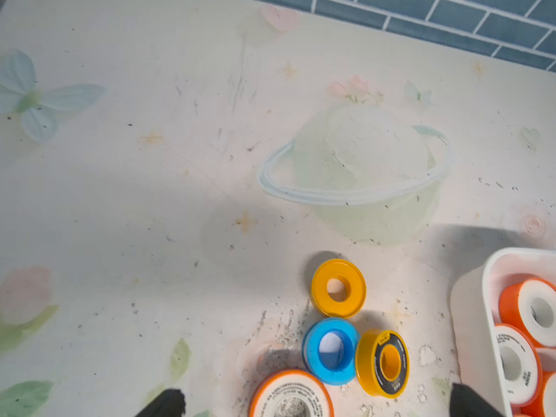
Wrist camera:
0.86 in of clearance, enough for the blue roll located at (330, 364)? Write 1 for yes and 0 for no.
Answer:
0
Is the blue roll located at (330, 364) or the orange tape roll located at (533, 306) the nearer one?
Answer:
blue roll
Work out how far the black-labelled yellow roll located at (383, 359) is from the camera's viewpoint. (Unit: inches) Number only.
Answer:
10.5
